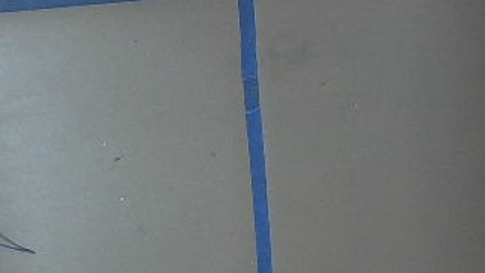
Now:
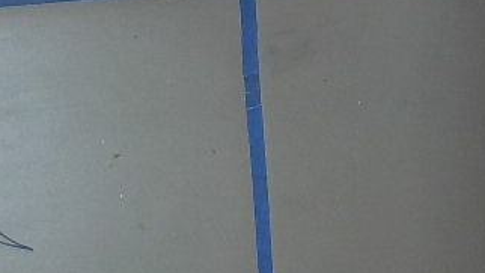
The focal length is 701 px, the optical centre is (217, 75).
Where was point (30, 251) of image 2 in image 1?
[32, 254]
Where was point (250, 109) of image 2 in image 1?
[249, 112]
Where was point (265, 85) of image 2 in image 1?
[264, 88]
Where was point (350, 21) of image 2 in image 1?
[347, 26]
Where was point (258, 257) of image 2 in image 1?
[257, 259]
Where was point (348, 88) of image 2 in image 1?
[346, 91]
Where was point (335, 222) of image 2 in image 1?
[333, 224]
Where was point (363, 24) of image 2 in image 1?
[360, 28]
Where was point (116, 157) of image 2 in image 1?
[117, 161]
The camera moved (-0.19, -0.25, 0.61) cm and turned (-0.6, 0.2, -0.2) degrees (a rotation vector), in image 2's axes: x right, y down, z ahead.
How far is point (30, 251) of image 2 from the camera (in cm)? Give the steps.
In image 1: (32, 254)
Lens distortion: small
Corrected for the turn = (32, 254) rotated by (0.6, -0.2, 0.2) degrees = (29, 246)
Parallax in y = 246 - 251 = -5 px, too small to triangulate
Depth ≈ 48.3 cm
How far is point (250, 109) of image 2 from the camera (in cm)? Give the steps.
In image 1: (249, 112)
Lens distortion: small
Corrected for the turn = (249, 112) rotated by (0.6, -0.2, 0.2) degrees = (246, 105)
Parallax in x = 246 - 250 = -4 px, too small to triangulate
Depth ≈ 46.3 cm
